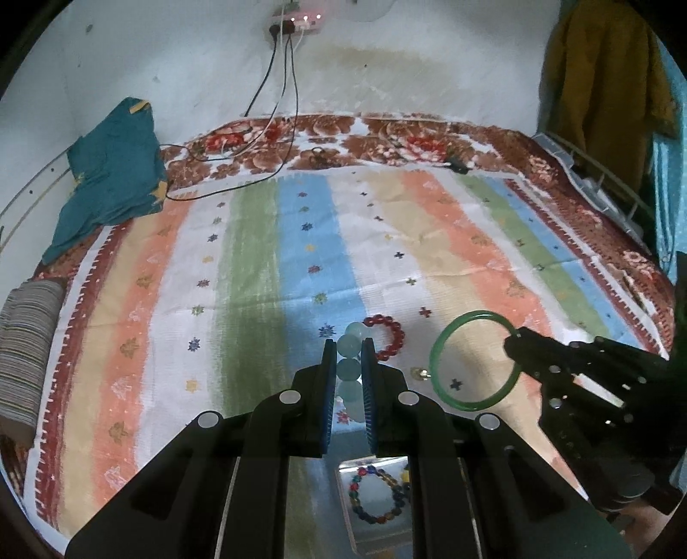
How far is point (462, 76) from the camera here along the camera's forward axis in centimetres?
73.6

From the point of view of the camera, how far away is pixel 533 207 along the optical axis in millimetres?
646

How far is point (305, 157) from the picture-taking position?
701mm

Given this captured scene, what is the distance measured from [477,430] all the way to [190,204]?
68.0 cm

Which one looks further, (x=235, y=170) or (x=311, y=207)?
(x=235, y=170)

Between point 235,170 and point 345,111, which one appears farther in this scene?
point 345,111

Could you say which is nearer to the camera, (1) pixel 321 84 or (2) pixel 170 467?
(2) pixel 170 467

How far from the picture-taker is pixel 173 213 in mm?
519

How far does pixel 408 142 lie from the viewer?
77.2 centimetres

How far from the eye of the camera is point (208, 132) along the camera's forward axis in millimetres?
735

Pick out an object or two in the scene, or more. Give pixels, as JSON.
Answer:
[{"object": "teal cloth", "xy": [112, 181]}, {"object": "red bead bracelet", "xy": [397, 333]}, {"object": "multicoloured bead bracelet", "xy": [374, 495]}, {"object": "pale blue bead bracelet", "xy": [349, 369]}, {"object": "shallow box", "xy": [347, 516]}, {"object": "striped roll", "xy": [26, 344]}]

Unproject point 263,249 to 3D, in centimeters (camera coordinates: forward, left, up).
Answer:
(44.7, 14.8, 6.0)

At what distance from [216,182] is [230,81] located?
420mm

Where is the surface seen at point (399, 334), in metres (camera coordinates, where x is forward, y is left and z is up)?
(0.344, -0.069, -0.068)

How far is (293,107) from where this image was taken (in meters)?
0.770

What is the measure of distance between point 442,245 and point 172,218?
597mm

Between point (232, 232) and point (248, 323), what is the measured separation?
8.56 inches

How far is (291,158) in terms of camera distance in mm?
695
